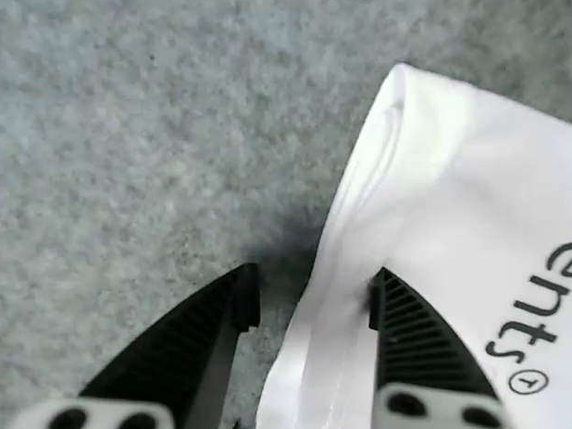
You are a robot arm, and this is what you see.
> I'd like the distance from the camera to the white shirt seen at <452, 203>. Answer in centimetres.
approx. 11.0 centimetres
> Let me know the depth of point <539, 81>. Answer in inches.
approx. 4.1 inches
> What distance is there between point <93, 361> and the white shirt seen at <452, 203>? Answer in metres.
approx. 0.116 metres
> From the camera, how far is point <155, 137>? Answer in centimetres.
approx. 10.5 centimetres
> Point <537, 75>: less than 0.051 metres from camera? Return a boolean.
false
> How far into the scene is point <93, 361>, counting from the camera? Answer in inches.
approx. 5.2 inches
